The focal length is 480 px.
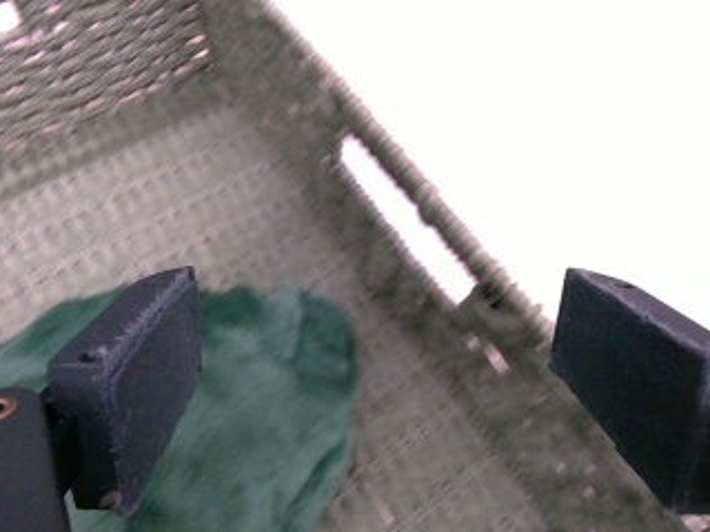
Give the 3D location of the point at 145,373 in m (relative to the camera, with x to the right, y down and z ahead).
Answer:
(-0.033, 0.017, 0.075)

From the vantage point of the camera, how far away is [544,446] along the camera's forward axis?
18.8 centimetres

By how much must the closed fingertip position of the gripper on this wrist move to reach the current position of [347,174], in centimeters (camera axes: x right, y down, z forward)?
(-0.8, -4.8, 9.8)

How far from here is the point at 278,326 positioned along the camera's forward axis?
22.9 cm

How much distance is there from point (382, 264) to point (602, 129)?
7.96 inches

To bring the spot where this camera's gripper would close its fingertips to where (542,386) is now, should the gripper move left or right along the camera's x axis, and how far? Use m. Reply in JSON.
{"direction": "right", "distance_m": 0.058}

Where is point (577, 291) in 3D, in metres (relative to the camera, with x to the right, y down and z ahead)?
(0.042, 0.005, 0.093)

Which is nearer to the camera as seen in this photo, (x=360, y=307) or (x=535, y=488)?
(x=535, y=488)

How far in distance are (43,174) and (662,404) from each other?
31.4 cm

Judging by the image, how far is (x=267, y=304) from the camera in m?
0.232

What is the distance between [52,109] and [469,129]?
0.843 feet

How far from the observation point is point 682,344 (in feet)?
0.231

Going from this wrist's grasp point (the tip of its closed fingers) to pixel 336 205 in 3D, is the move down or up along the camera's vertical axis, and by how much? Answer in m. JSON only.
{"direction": "up", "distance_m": 0.038}

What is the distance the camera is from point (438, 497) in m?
0.227

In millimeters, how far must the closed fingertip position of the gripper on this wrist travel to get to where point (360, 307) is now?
147

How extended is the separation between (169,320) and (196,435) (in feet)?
0.460

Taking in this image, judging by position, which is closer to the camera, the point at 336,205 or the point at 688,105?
the point at 336,205

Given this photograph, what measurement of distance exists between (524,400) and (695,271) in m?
0.182

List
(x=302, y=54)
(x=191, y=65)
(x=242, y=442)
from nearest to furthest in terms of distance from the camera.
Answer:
1. (x=302, y=54)
2. (x=242, y=442)
3. (x=191, y=65)

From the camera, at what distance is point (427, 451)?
23.5 centimetres

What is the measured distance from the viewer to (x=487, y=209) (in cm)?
29.5

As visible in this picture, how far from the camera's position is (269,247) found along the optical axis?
269 millimetres

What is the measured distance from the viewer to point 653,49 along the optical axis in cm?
36.5

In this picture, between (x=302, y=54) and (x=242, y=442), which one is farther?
(x=242, y=442)

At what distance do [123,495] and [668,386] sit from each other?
8.2 centimetres

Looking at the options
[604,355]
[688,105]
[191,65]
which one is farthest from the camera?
[688,105]

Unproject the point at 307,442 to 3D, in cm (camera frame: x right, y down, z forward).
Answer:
(-2.2, 7.9, 21.4)
